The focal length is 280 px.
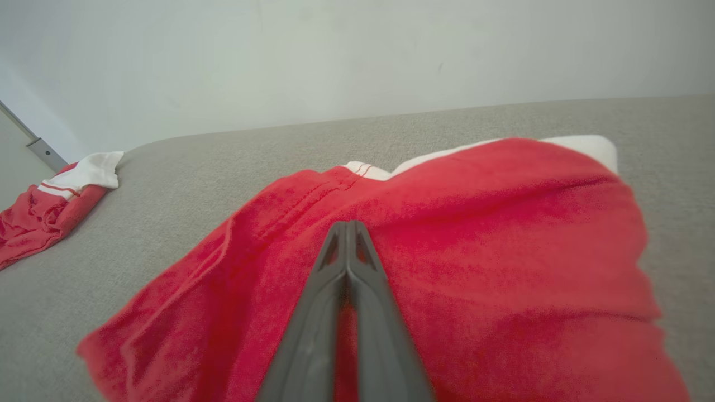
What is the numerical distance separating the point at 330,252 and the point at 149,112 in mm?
792

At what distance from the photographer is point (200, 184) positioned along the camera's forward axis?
0.27 m

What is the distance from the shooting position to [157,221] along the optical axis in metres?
0.24

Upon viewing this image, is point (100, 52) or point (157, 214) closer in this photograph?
point (157, 214)

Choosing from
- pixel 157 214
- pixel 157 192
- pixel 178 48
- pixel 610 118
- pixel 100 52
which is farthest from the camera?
pixel 100 52

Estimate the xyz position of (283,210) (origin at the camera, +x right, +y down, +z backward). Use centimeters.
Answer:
(-4.1, -0.6, -14.8)

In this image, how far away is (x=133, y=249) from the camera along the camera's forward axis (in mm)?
220

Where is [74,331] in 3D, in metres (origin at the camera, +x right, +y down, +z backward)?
(-0.197, 0.076, -0.177)

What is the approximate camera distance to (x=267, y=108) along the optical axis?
1.756ft

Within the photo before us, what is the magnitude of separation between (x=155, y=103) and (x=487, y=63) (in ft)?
2.29

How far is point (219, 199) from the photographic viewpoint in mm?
240

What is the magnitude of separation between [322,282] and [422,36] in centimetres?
41.8

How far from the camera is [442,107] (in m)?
0.43

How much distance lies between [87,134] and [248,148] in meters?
0.87

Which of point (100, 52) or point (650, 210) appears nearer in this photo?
point (650, 210)

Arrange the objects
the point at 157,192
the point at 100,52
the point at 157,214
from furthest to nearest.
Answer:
the point at 100,52 → the point at 157,192 → the point at 157,214

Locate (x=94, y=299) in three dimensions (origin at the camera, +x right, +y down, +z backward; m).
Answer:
(-0.195, 0.058, -0.192)

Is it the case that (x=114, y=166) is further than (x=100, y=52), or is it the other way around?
(x=100, y=52)

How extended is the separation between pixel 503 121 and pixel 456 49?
0.22 metres

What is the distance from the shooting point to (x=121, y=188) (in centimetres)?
32.8

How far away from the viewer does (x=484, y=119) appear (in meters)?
0.23

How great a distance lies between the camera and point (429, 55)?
0.39m

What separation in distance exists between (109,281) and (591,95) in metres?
0.57
